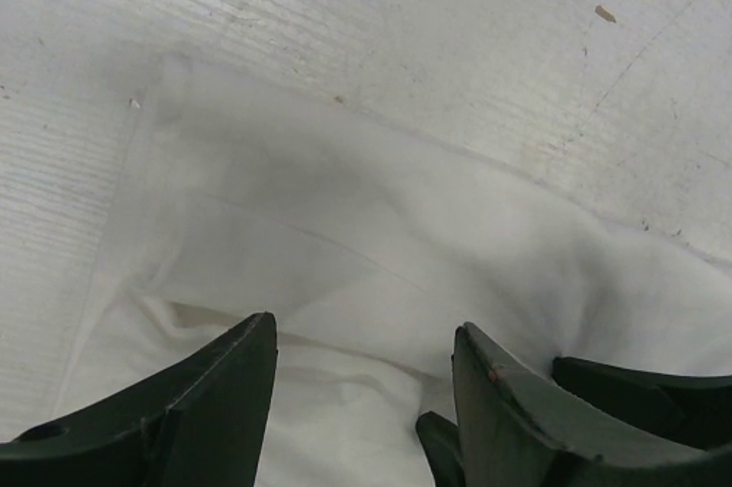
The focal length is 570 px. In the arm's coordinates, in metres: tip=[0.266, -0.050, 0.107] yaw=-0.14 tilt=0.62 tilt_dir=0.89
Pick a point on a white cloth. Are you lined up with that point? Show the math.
White cloth: pixel (264, 198)
Where the gripper would land, going straight down: (293, 228)
Offset right in the picture ≈ -0.011 m
Offset up in the picture ≈ 0.015 m
Picture right, in the arm's axes = (cos(yaw), sin(yaw)) = (cos(-0.14), sin(-0.14)) = (0.990, -0.140)
Picture up, in the arm's axes = (-sin(yaw), cos(yaw)) = (0.140, 0.990)
Move = offset right × picture right + offset up × picture up = -0.011 × (0.990, -0.140) + 0.015 × (0.140, 0.990) = (-0.009, 0.016) m
New position = tip + move = (0.266, -0.050) + (-0.009, 0.016) = (0.257, -0.034) m
Distance to move = √((-0.009)² + 0.016²) = 0.018 m
Lined up (within 0.02 m)? 0.018 < 0.02, so yes
